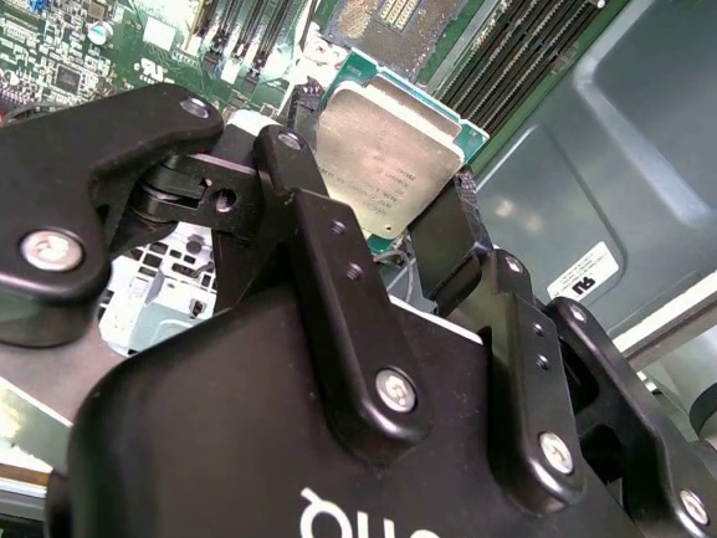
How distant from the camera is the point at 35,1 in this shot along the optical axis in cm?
21.8

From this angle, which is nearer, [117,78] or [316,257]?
[316,257]

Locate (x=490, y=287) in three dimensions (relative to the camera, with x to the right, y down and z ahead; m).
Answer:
(0.031, 0.004, 0.119)

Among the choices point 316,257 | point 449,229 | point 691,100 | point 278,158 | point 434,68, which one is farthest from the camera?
point 434,68

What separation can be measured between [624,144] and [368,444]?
0.188m

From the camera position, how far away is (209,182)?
0.347ft

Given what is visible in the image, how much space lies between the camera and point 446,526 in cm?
6.5

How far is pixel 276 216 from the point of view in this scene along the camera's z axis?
0.320 feet

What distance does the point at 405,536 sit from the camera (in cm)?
6.1

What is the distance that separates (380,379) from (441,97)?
0.713 ft

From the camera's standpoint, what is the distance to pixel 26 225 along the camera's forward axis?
61mm

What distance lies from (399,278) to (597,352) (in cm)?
21.8

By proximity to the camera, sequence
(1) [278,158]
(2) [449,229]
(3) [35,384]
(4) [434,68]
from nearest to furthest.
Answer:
(3) [35,384] → (1) [278,158] → (2) [449,229] → (4) [434,68]

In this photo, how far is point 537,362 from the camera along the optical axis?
0.310 ft

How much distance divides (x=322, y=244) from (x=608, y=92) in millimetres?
197

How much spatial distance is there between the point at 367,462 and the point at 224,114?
23.4 cm

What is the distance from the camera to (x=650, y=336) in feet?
0.512

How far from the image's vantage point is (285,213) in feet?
0.309

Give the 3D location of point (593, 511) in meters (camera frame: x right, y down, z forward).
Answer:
(0.039, 0.040, 0.083)

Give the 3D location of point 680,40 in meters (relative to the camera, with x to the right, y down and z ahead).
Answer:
(0.129, -0.092, 0.197)

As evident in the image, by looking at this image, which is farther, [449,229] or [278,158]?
[449,229]

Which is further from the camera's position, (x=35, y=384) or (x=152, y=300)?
(x=152, y=300)

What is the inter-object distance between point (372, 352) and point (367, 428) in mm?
12
